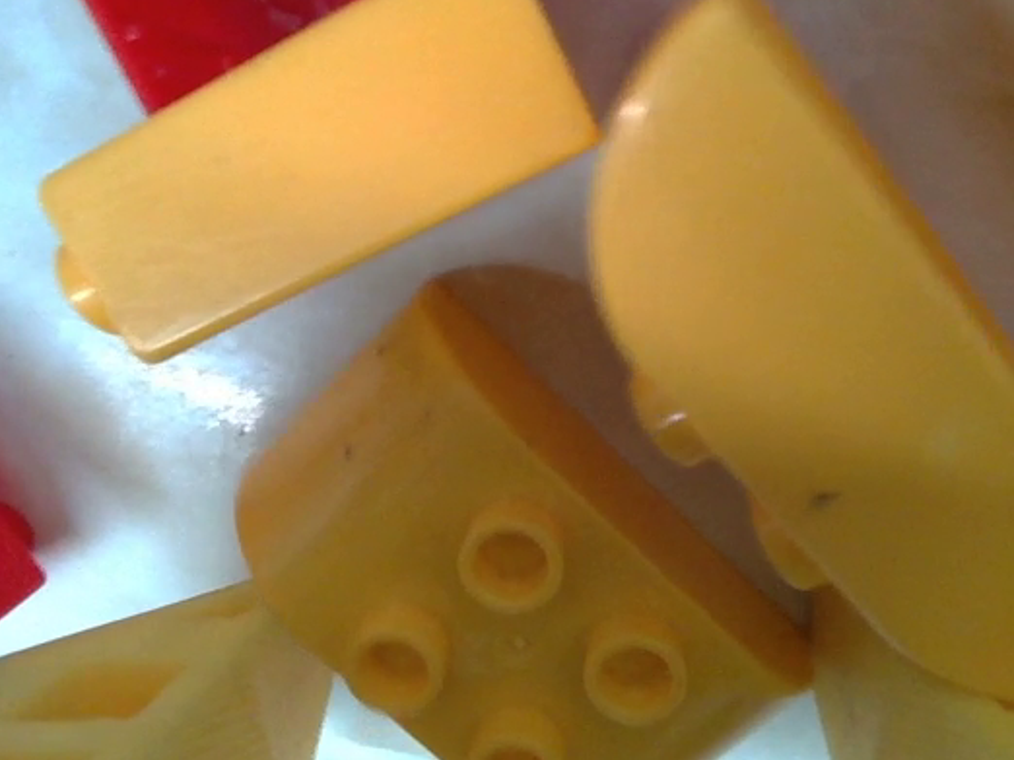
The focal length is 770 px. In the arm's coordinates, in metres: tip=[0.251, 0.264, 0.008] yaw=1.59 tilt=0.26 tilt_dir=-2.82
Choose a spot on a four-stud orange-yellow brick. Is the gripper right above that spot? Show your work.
Four-stud orange-yellow brick: pixel (507, 562)
Spot straight below the gripper: (572, 606)
Gap right in the picture: about -0.004 m
Gap up in the picture: about 0.017 m
Picture right, in the arm's axes = (cos(yaw), sin(yaw)) = (cos(1.59), sin(1.59)) = (-0.019, 1.000)
Picture up, in the arm's axes = (-sin(yaw), cos(yaw)) = (-1.000, -0.019)
Move = gap right * picture right + gap up * picture up = -0.004 * (-0.019, 1.000) + 0.017 * (-1.000, -0.019) = (-0.017, -0.004) m
Target = tip + move = (0.251, 0.264) + (-0.017, -0.004) = (0.234, 0.260) m
Length of the move = sqrt((-0.017)^2 + (-0.004)^2) = 0.017 m
Lined up (within 0.02 m)? 0.017 < 0.02, so yes
